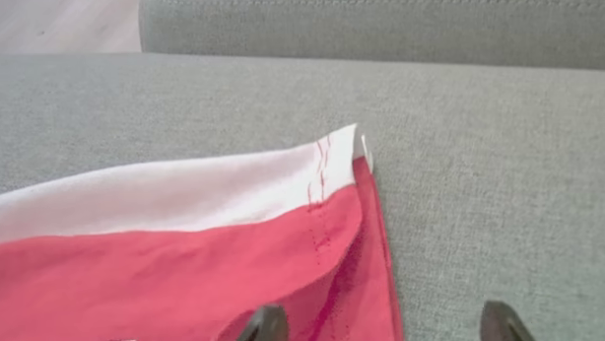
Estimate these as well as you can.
farther one between point (578,210) and point (435,38): point (435,38)
sensor-to-point (569,183) distance (cm): 19
camera depth of point (227,134) (cm): 26
farther from camera (point (10,36) vs point (537,229)): point (10,36)
camera depth of point (182,305) (cm): 16
point (569,183) / point (537,229) distance (cm): 3
